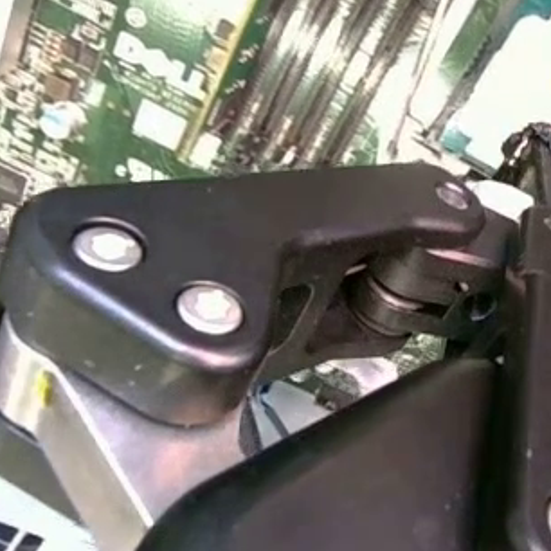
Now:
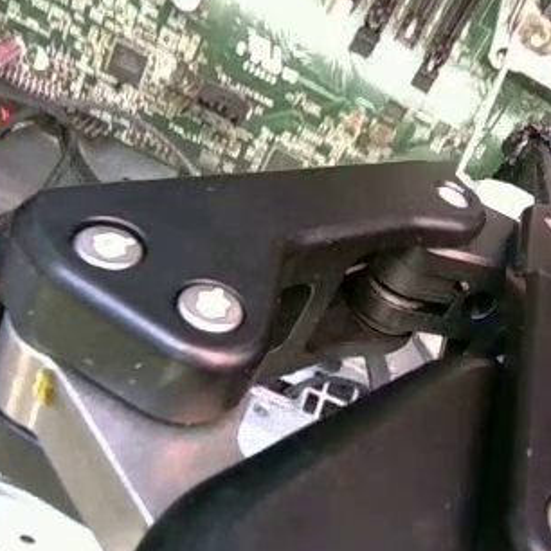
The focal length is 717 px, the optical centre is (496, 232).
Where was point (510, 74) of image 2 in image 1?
hidden
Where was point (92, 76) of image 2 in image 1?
out of view
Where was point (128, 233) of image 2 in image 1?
on the gripper
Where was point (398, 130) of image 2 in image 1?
hidden
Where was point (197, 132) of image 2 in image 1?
hidden
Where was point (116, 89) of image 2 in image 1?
out of view
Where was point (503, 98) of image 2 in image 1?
hidden
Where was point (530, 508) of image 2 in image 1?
on the gripper
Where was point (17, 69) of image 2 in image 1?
out of view
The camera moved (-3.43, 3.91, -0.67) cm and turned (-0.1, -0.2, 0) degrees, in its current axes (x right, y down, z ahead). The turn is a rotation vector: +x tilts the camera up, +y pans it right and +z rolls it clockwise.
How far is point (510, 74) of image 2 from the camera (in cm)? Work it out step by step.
Match in image 1: hidden, so can't triangulate
Depth ≈ 23.0 cm
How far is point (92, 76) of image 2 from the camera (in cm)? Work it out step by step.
Match in image 1: out of view, so can't triangulate
Depth ≈ 23.3 cm
